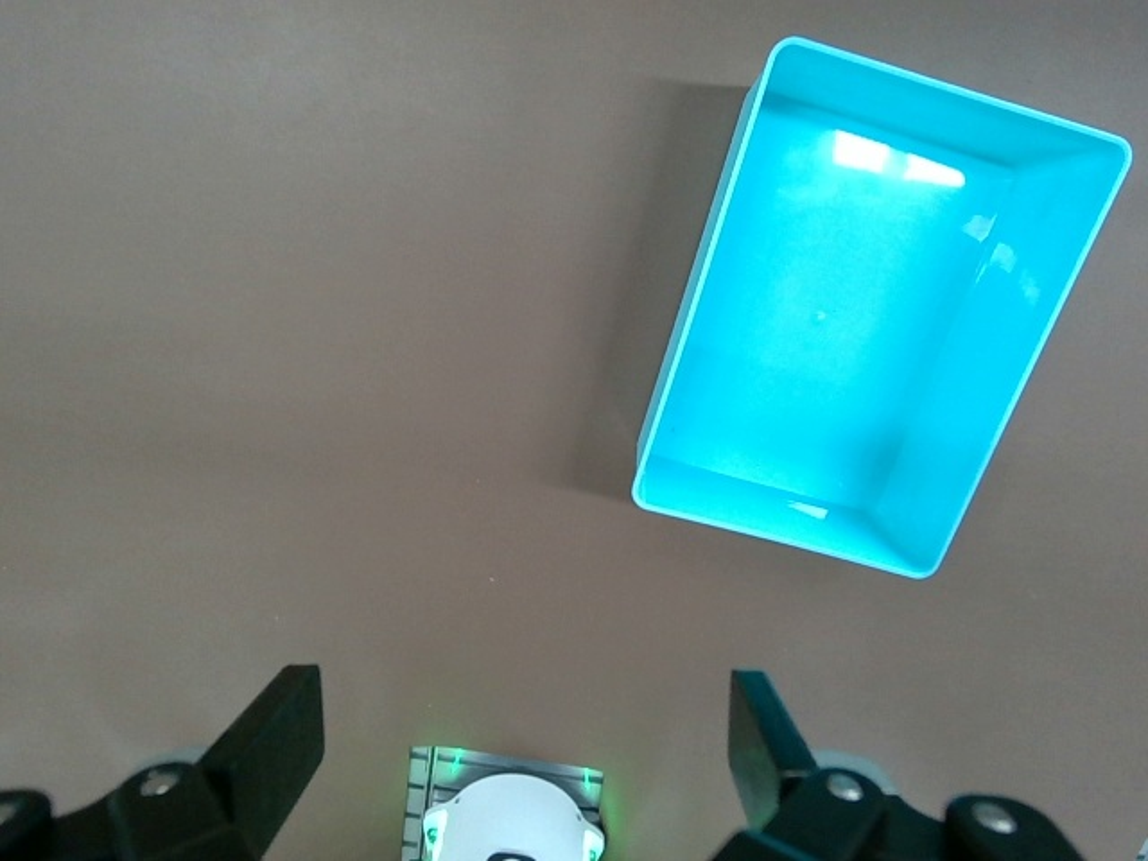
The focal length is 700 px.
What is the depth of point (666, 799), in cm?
70.6
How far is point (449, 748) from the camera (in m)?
0.691
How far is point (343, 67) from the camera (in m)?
0.513
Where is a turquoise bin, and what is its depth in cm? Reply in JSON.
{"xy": [903, 225], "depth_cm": 54.1}
